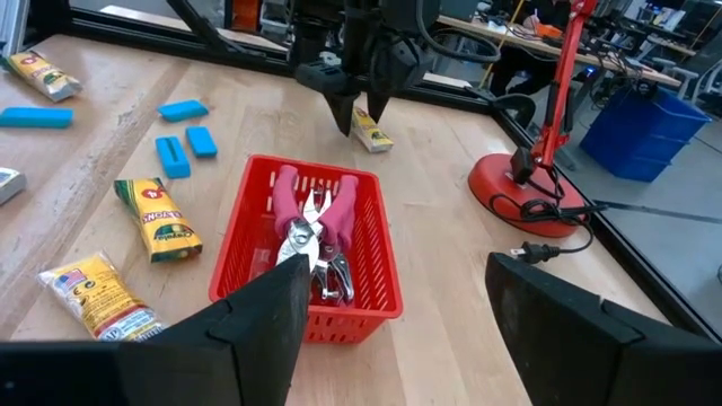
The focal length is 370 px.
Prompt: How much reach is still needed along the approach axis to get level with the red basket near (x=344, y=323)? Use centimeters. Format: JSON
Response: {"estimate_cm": 8.8}

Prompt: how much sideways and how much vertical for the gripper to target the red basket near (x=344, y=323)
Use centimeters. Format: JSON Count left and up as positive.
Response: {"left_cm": 2.1, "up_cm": -9.1}

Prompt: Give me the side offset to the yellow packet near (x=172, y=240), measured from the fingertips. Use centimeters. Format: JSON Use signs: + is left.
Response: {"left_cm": 15.0}

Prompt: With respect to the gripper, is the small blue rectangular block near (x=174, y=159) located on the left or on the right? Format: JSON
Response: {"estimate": "left"}

